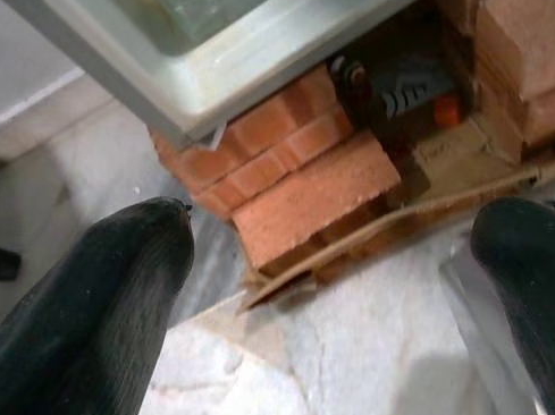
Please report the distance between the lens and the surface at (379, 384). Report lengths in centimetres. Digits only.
48.3

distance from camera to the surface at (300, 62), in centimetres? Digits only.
41.9

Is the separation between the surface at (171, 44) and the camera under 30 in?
Yep

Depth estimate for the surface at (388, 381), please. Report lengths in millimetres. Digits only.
480

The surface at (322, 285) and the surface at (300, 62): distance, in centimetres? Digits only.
26.3

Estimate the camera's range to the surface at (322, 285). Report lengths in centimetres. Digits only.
55.4

